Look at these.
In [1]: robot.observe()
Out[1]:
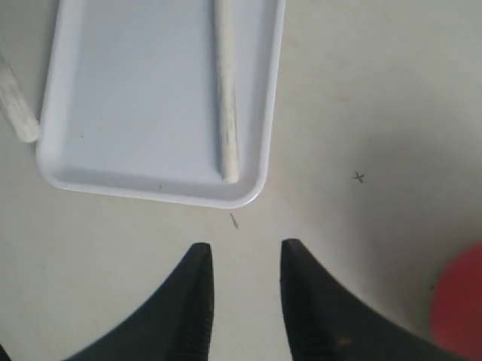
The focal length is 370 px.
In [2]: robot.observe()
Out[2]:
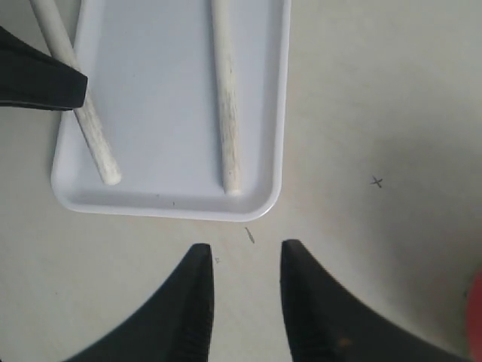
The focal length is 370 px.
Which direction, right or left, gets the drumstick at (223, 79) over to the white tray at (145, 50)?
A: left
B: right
A
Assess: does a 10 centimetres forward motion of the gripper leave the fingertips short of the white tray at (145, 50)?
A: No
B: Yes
B
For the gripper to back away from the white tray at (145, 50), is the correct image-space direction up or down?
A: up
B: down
B
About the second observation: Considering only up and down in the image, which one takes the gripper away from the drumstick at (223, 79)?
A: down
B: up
A
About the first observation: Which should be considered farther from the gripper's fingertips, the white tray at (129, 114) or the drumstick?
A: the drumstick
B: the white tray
B
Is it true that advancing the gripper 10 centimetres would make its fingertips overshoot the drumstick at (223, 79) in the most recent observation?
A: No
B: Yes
A
